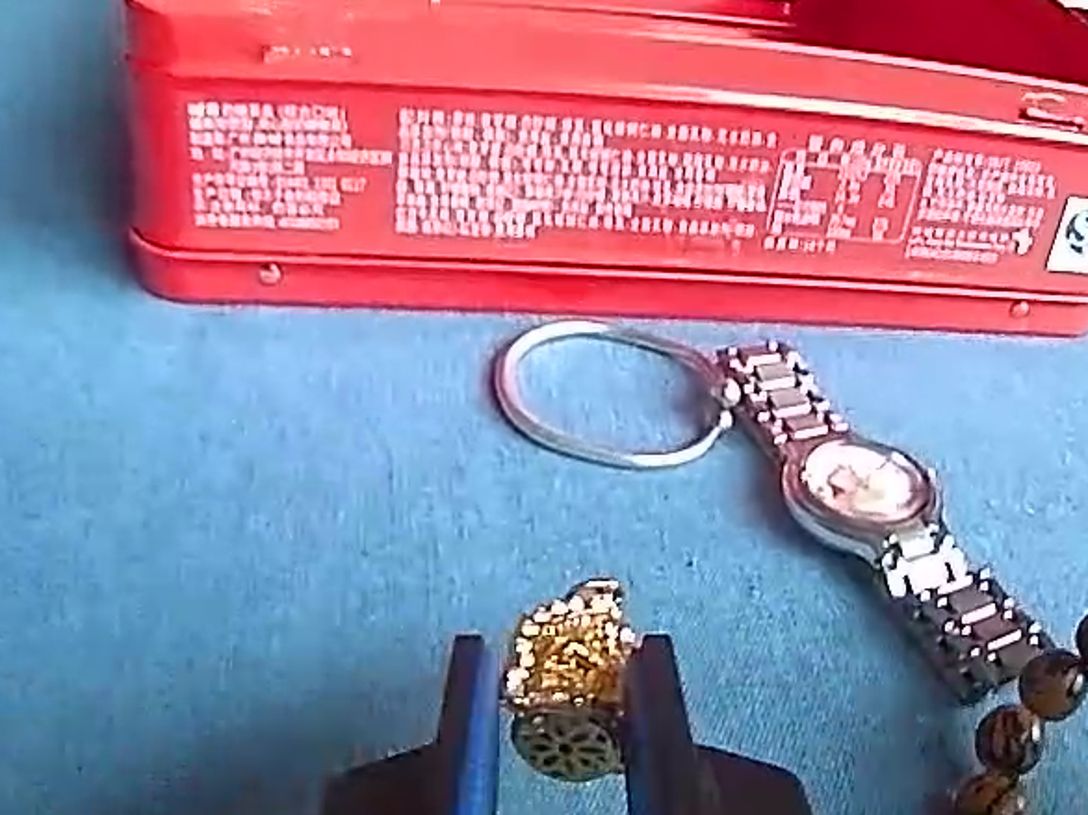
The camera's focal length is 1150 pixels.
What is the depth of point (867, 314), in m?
0.27
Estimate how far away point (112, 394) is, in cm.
22.0
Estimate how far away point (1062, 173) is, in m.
0.25
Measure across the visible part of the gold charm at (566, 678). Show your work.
Actual span: about 2.4 cm
Edges: (555, 779), (578, 585)
Span in pixels = sqrt((578 - 555)^2 + (779 - 585)^2) = 195 px
